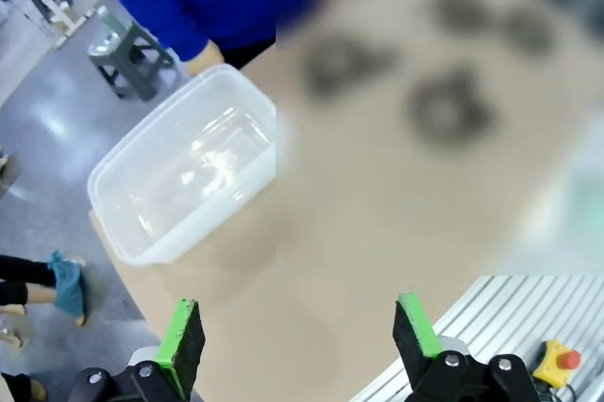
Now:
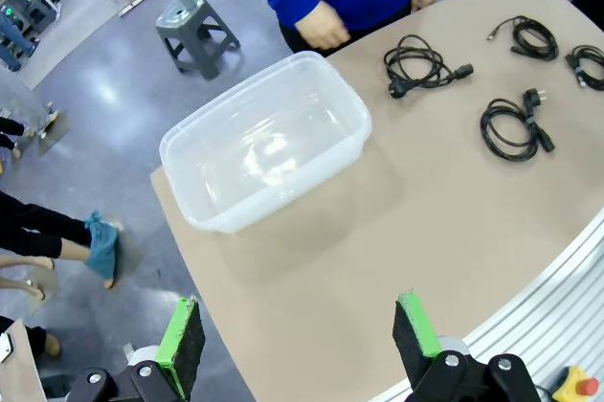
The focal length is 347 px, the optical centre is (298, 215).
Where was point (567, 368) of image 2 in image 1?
[544, 344]
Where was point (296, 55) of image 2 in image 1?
[208, 71]
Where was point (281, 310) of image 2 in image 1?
[231, 332]
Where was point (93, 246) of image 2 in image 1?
[58, 286]
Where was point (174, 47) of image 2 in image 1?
[110, 73]
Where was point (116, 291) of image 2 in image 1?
[88, 327]
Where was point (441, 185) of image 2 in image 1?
[376, 180]
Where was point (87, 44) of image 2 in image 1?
[28, 81]
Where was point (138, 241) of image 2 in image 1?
[101, 275]
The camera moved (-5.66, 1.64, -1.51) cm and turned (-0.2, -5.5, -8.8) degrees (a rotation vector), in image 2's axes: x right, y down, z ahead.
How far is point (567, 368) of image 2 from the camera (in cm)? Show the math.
In image 1: (544, 344)
Lens distortion: too large to triangulate
Depth by eye ≈ 52.8 cm
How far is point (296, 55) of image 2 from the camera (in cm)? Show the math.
In image 1: (208, 71)
Lens distortion: too large to triangulate
Depth by eye ≈ 57.4 cm
